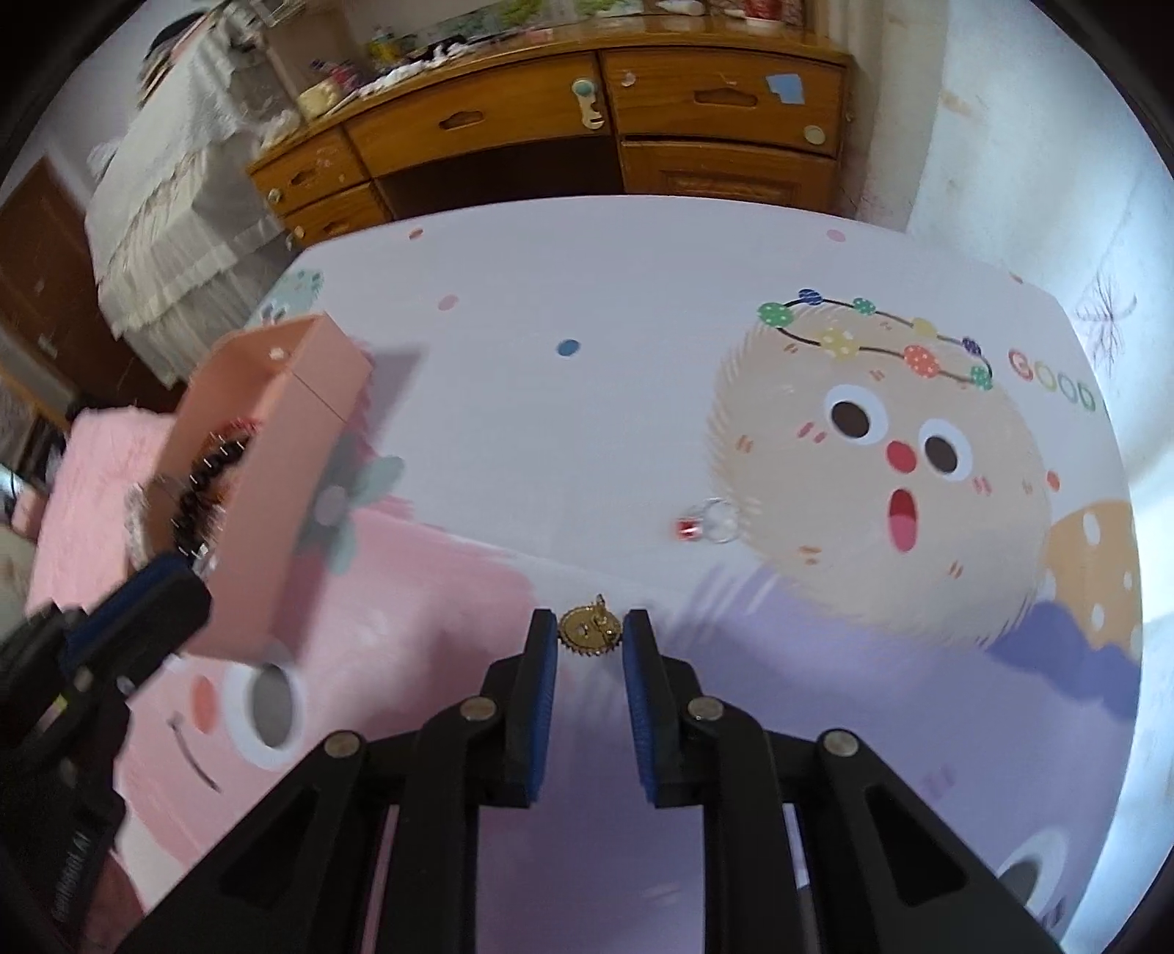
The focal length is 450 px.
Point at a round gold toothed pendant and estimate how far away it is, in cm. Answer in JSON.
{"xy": [589, 633], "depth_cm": 12.6}
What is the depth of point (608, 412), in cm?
18.1
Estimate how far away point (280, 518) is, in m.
0.178
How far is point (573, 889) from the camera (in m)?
0.113
